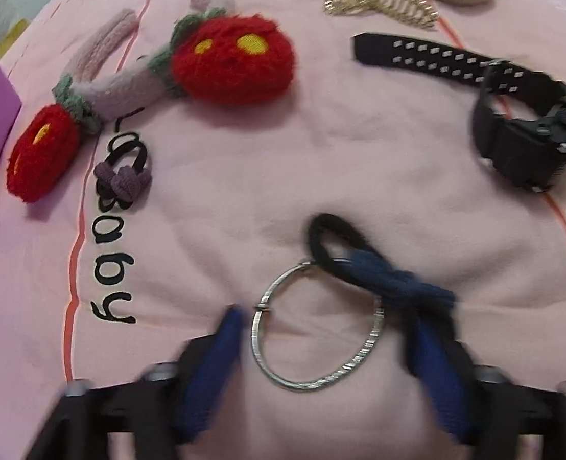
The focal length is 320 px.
[INFO] viewer distance to the bed seen at (x=377, y=156) (millimetres): 131
[INFO] lens-to-spot at (x=444, y=61) distance (millimetres): 136
[INFO] 3D distance between the blue bow seen at (x=403, y=289) and the spot at (x=278, y=100) (millimetres): 112
[INFO] depth order the blue bow seen at (x=403, y=289) vs the spot at (x=329, y=100) - farther: spot at (x=329, y=100)
[INFO] camera-to-spot at (x=402, y=299) distance (millimetres): 95
[INFO] closer to camera (the spot at (x=508, y=231) vs the spot at (x=111, y=78)): spot at (x=508, y=231)
